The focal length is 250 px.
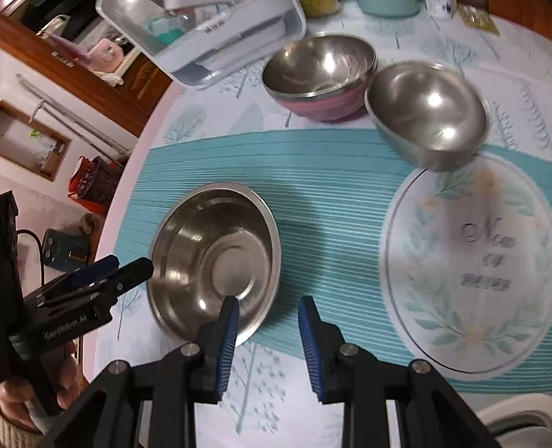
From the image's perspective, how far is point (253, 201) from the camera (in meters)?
0.19

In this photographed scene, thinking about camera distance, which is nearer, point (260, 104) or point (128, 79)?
point (260, 104)

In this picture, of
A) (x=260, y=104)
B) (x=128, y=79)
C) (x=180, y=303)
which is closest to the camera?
(x=180, y=303)

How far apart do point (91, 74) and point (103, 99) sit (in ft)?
0.49

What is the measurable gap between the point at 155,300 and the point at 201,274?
2.26 inches

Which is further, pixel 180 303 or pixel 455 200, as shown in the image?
pixel 180 303

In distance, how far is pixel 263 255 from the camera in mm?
222

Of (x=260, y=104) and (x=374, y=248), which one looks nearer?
(x=374, y=248)

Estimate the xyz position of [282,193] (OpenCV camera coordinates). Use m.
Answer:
(0.006, -0.030, 0.245)

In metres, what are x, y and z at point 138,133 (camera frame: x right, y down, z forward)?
(-0.715, -0.488, 1.085)

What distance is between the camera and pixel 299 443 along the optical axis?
0.15 meters

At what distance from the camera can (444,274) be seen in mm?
159

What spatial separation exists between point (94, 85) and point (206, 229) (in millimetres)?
1094

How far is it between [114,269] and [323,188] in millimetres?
231

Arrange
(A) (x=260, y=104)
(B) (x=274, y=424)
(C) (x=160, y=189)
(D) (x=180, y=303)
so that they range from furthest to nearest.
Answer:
(C) (x=160, y=189) → (A) (x=260, y=104) → (D) (x=180, y=303) → (B) (x=274, y=424)

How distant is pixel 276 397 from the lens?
0.18 metres

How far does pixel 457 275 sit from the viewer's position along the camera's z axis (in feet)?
0.50

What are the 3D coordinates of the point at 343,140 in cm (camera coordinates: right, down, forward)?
(6.9, -8.7, 23.6)

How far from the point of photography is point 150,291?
21.4 centimetres

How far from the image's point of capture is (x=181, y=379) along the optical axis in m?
0.06

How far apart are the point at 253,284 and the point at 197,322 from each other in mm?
67

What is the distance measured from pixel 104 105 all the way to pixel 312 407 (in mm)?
1290

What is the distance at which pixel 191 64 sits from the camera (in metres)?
0.32
